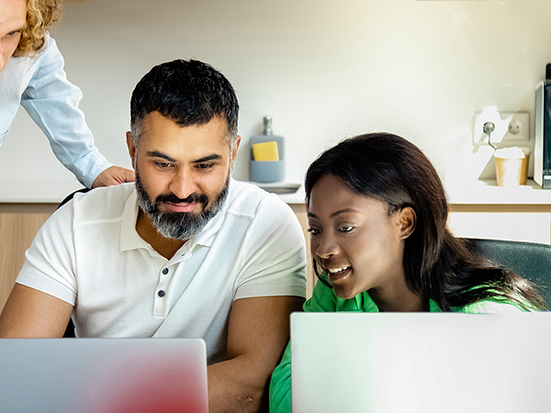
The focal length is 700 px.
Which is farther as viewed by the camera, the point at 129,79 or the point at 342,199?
the point at 129,79

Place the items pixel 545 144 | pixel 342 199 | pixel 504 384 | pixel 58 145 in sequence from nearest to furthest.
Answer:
pixel 504 384
pixel 342 199
pixel 58 145
pixel 545 144

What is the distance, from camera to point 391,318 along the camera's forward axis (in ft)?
2.28

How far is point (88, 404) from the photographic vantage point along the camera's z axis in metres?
0.70

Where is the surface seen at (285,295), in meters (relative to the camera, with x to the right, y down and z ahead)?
(0.01, 0.15, 1.18)

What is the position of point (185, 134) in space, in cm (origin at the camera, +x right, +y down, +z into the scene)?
(-15, -12, 118)

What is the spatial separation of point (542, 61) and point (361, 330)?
222 cm

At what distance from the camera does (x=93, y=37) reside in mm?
2593

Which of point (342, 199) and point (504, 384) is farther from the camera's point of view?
point (342, 199)

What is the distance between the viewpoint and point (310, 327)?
2.31ft

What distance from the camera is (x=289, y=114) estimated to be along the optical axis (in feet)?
8.74

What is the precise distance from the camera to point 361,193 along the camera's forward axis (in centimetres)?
113

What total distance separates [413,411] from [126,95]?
7.03 ft

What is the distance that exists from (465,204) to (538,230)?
22cm

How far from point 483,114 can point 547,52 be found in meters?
0.31

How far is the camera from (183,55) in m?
2.64

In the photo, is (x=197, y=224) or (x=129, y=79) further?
(x=129, y=79)

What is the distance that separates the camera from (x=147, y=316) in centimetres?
124

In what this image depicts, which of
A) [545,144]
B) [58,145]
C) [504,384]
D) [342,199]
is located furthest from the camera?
[545,144]

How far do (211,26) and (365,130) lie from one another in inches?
27.7

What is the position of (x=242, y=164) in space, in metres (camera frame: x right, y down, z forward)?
(-0.12, -0.16, 2.65)

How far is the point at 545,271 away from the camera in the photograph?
125cm

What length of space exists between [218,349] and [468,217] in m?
1.15
